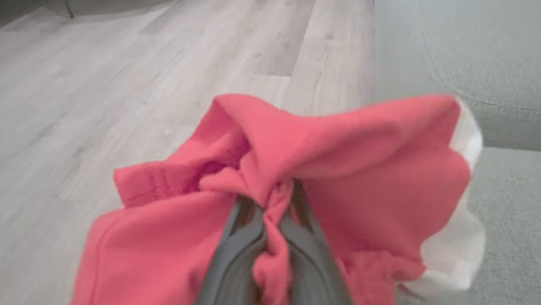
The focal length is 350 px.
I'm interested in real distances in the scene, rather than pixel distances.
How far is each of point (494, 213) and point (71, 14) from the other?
2032mm

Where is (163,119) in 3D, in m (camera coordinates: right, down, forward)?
(-0.311, -0.096, 1.016)

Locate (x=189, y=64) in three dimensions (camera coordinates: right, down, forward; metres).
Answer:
(-0.297, -0.322, 1.275)

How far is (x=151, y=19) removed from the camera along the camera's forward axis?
5.380 feet

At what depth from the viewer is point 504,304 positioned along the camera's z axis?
19.3 centimetres

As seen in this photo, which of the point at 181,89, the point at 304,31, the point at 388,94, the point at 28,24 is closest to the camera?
the point at 388,94

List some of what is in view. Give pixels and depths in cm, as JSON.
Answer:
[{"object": "wooden floor", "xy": [25, 92], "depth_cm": 118.9}]

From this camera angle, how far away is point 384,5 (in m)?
0.925

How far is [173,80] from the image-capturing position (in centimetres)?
119.1

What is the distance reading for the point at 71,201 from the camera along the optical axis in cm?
79.3

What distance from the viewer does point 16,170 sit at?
886mm

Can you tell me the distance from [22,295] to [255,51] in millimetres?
1030

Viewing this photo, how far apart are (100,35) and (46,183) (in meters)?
0.941

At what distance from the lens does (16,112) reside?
1099 millimetres

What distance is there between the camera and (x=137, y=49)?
139.6 centimetres

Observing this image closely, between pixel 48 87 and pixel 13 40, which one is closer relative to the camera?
pixel 48 87

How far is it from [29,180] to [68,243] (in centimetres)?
26.5

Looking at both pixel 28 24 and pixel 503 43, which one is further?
pixel 28 24
